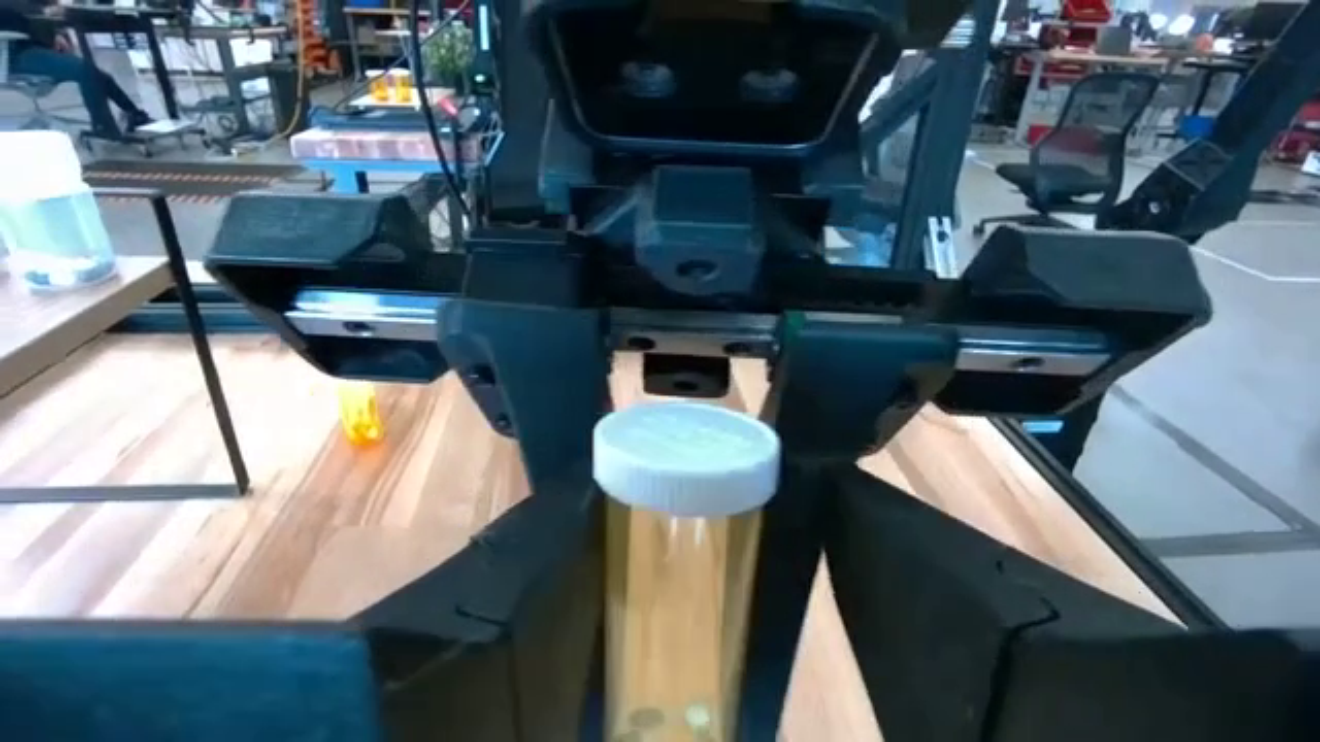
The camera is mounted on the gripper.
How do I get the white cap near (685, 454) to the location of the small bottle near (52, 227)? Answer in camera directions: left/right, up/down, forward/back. 27.0 cm to the left / 7.6 cm up / 19.9 cm forward.
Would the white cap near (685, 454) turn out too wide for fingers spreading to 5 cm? No.
